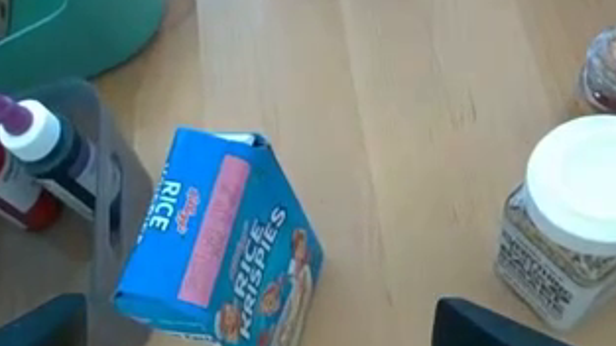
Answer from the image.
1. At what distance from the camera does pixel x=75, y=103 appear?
roughly 32.3 centimeters
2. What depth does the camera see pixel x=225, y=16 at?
roughly 42.7 centimeters
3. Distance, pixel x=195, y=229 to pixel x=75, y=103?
roughly 14.6 centimeters
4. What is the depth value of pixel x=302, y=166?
roughly 36.5 centimeters
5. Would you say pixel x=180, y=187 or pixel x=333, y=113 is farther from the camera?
pixel x=333, y=113
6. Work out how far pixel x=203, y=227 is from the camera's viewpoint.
roughly 21.7 centimeters
